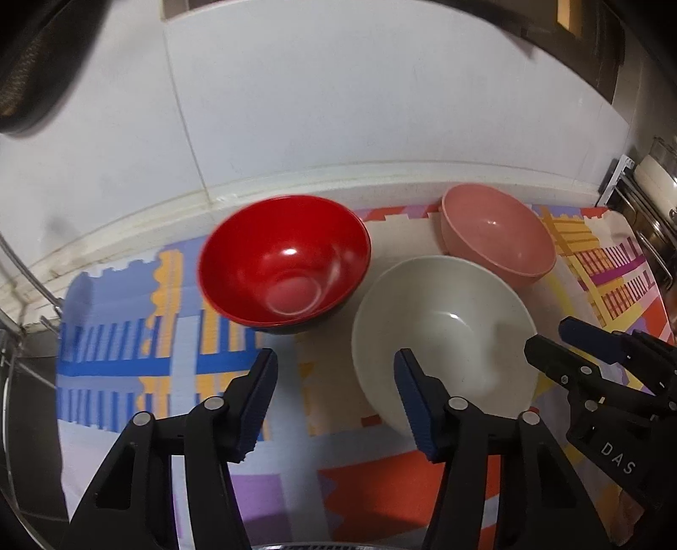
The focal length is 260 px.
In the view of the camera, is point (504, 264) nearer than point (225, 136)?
No

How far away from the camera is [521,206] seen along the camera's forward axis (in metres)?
0.225

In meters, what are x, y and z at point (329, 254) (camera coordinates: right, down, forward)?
(-0.005, -0.027, 0.209)

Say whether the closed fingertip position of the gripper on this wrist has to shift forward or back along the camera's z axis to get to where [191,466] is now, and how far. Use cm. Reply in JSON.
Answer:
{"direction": "back", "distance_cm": 8.5}

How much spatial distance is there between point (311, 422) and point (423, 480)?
0.090 m

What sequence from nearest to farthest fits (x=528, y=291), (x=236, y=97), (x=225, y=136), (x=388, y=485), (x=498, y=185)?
(x=388, y=485) → (x=236, y=97) → (x=225, y=136) → (x=528, y=291) → (x=498, y=185)

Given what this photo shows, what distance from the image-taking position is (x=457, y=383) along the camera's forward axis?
0.173 meters

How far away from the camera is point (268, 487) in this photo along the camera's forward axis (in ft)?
0.435

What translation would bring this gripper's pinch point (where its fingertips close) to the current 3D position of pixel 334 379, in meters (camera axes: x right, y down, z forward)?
(-0.001, 0.032, 0.050)

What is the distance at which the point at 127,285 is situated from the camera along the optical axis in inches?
8.83

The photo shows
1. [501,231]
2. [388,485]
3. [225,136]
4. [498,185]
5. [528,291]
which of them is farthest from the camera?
[498,185]

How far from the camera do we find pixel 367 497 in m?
0.129

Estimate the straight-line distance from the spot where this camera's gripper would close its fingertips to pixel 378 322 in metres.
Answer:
0.045

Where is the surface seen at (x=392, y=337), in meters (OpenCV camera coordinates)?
(0.040, 0.035, 0.179)

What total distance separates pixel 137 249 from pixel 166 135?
0.140m

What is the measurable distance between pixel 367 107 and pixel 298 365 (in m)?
0.231

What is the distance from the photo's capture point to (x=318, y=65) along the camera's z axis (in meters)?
0.157

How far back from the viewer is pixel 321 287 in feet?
0.687

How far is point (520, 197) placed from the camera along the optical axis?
29.0cm

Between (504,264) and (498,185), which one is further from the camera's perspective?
(498,185)

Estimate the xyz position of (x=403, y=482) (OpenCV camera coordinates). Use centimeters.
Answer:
(4.5, 13.0, 13.3)

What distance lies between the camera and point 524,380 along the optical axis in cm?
12.9

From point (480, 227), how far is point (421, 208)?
2.77 inches

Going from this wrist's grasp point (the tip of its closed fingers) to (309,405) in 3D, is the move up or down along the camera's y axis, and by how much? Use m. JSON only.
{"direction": "down", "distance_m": 0.047}

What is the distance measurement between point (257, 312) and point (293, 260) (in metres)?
0.055

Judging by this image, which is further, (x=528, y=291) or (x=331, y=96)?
(x=528, y=291)

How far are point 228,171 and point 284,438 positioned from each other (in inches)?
9.36
